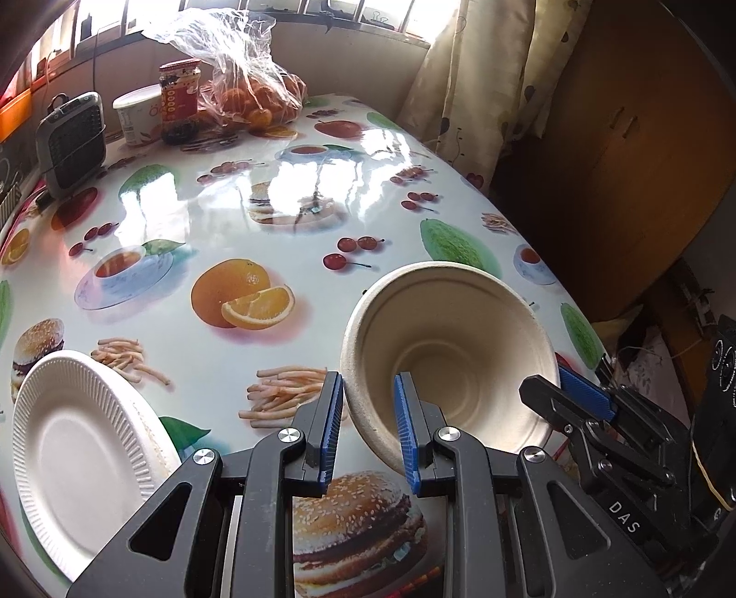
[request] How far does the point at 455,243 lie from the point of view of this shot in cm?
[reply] 30.0 cm
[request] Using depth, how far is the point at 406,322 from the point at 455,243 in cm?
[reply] 17.3 cm
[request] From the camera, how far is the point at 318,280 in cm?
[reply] 22.4 cm
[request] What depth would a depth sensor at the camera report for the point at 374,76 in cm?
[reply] 56.1 cm
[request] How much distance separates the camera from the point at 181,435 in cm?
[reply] 13.2 cm
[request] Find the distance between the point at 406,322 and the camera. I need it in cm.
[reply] 16.7 cm
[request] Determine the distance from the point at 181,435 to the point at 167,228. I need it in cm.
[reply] 19.0 cm
